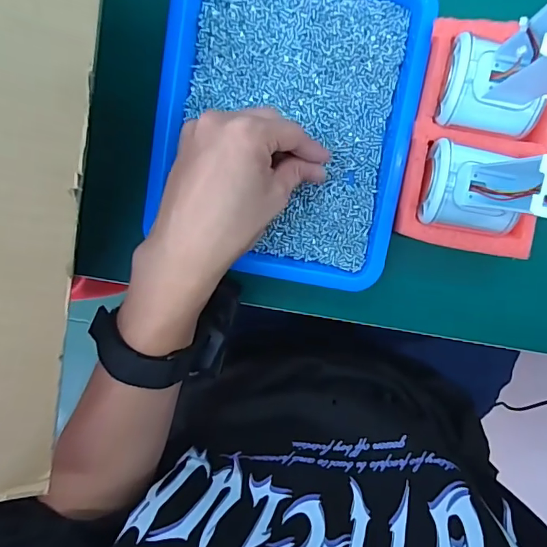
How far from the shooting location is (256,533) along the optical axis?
11.24 inches

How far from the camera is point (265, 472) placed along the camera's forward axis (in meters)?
0.340

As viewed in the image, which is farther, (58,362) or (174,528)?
(174,528)

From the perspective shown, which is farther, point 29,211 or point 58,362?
point 58,362

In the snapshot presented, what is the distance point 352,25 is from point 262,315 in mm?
327

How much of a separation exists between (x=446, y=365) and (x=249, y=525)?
33.1cm

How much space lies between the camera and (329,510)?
0.304m

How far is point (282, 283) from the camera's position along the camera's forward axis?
363 mm

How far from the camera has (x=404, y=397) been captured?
41.2 cm

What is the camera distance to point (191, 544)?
277mm

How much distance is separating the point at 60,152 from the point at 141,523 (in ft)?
0.679

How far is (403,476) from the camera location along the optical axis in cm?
30.9

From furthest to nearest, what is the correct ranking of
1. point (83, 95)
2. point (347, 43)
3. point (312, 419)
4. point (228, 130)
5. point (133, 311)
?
point (312, 419) → point (347, 43) → point (133, 311) → point (228, 130) → point (83, 95)

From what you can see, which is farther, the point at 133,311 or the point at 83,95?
the point at 133,311

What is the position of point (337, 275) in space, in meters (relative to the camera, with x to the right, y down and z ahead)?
(0.050, 0.000, 0.334)

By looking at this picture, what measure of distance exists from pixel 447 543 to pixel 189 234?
231 millimetres

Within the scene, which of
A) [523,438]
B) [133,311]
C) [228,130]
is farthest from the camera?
[523,438]

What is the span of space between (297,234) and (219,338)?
0.091m

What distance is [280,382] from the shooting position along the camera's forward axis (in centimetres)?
42.9

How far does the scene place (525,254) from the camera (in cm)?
29.1

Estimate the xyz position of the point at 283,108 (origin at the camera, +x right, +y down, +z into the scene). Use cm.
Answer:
(0.9, -12.1, 32.4)

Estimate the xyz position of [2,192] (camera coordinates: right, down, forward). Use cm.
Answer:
(-11.9, -3.8, 22.1)

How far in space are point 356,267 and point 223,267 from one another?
0.112 metres
